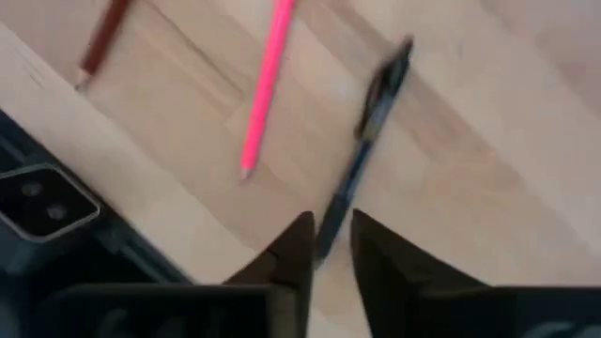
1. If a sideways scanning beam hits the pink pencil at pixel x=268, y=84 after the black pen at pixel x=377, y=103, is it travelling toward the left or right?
left
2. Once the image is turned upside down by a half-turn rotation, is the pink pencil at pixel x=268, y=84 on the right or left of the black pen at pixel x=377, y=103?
right
